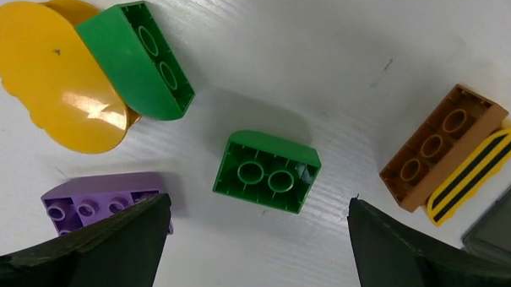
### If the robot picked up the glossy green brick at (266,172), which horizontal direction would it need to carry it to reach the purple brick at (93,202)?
left

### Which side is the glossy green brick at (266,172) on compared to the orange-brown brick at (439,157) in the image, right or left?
left

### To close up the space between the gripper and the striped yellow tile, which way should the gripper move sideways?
right

